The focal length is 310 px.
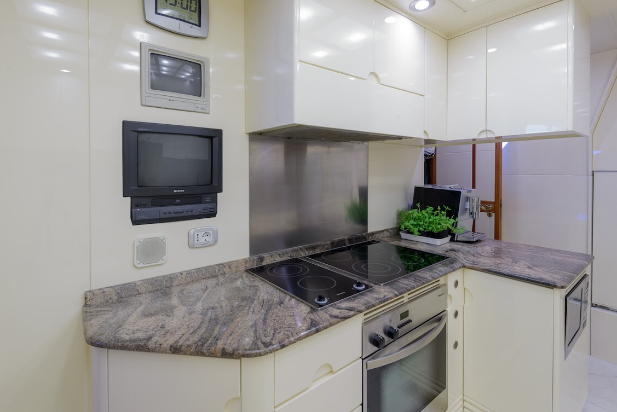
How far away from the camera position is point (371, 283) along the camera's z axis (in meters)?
1.29

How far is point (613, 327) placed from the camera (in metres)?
2.21

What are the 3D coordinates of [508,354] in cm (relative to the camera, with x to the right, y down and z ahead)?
(95, 71, 147)

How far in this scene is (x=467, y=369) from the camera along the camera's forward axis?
1.62 meters

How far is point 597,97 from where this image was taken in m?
2.26

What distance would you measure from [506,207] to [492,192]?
188 millimetres

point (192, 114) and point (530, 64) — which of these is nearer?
point (192, 114)

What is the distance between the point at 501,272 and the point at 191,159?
1.51m

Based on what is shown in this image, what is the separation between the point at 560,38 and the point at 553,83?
0.70 ft

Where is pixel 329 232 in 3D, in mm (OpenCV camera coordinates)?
(126, 164, 1885)

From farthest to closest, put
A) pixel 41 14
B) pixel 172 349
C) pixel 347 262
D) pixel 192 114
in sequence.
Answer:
1. pixel 347 262
2. pixel 192 114
3. pixel 41 14
4. pixel 172 349

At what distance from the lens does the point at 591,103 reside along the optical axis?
229cm

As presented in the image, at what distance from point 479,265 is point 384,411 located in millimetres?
831

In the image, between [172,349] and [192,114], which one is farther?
[192,114]

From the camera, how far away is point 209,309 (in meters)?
1.06

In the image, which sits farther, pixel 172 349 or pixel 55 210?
pixel 55 210

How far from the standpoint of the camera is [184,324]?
0.95 m

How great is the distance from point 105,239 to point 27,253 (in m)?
0.22

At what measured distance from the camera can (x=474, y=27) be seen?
1.86 m

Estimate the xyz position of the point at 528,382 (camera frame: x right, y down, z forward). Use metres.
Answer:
(1.00, 0.81, 1.41)

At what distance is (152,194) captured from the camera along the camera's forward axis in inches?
47.9

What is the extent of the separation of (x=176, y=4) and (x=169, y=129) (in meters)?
0.52

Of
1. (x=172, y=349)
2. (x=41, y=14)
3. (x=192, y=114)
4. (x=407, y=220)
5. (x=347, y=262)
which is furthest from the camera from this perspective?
(x=407, y=220)
